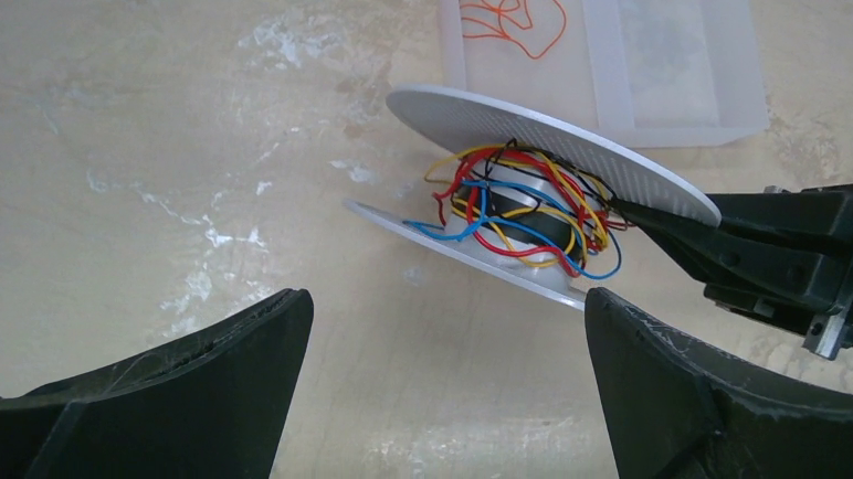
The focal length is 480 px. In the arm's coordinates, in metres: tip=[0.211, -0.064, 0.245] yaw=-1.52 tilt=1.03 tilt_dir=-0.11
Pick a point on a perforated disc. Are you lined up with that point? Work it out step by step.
Perforated disc: pixel (462, 119)
Spot straight below the gripper: (379, 300)
Gap right in the picture ≈ 0.024 m
Gap up in the picture ≈ 0.090 m
Picture right, in the arm's axes = (cos(yaw), sin(yaw)) = (cos(-1.52), sin(-1.52)) = (0.051, -0.999)
Picture up, in the arm's axes = (-sin(yaw), cos(yaw)) = (0.999, 0.051)
Move = gap right * picture right + gap up * picture up = 0.024 * (0.051, -0.999) + 0.090 * (0.999, 0.051) = (0.091, -0.019) m
Goal = tip + move = (0.211, -0.064) + (0.091, -0.019) = (0.302, -0.083) m
Length of the move = sqrt(0.091^2 + (-0.019)^2) = 0.093 m
Lined up (within 0.02 m)? 0.093 >= 0.02, so no
